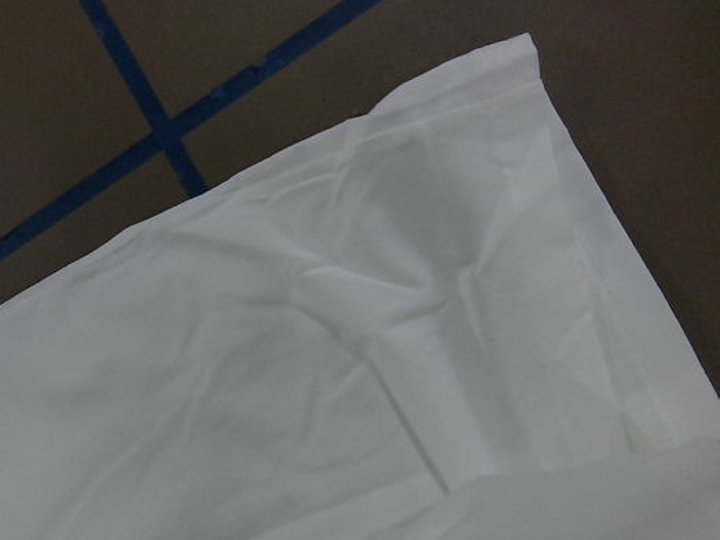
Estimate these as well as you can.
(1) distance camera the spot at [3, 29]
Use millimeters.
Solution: 312 millimeters.
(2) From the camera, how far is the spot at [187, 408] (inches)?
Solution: 11.1 inches.
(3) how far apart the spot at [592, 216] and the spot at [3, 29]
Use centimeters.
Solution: 29.1 centimeters.
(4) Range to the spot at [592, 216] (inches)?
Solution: 9.8 inches.
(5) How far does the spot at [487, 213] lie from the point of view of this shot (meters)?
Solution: 0.257 meters.
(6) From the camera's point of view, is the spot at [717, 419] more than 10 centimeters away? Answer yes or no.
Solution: Yes.
